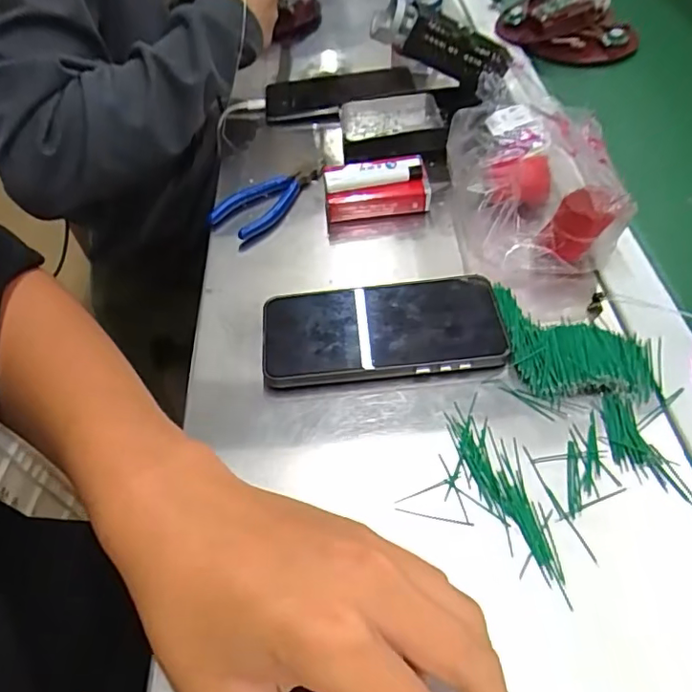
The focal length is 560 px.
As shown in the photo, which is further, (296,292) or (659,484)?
(296,292)

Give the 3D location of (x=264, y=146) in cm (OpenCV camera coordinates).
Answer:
(-8.5, -20.7, 58.4)

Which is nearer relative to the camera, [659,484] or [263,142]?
[659,484]

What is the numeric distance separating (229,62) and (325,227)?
0.232 m

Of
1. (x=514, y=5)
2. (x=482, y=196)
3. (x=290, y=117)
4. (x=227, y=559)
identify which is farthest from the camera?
(x=514, y=5)

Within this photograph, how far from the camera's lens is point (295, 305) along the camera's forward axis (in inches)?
15.74

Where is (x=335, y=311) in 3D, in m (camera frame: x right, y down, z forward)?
(-0.008, -0.024, 0.392)

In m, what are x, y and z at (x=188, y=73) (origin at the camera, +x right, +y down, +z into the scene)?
(-0.142, -0.245, 0.506)

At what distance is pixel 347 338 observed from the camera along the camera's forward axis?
37.8cm

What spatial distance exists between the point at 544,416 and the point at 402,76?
17.86 inches

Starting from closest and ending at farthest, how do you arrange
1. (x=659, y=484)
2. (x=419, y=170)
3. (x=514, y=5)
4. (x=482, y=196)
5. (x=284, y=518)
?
(x=284, y=518) → (x=659, y=484) → (x=482, y=196) → (x=419, y=170) → (x=514, y=5)

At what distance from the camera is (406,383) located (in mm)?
369

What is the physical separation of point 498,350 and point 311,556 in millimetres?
214

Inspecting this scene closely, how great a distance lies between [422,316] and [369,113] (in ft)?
0.909

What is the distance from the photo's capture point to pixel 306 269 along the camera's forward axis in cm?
44.6

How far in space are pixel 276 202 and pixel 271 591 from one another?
1.264 ft

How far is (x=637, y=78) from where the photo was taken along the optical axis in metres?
0.882

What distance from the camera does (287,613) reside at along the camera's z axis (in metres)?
0.175

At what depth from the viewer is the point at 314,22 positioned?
0.714m

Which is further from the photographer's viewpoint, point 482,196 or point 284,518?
point 482,196

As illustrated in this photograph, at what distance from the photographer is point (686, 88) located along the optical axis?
88.2cm

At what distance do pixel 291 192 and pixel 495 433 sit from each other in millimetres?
288

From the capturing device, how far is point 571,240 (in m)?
0.407
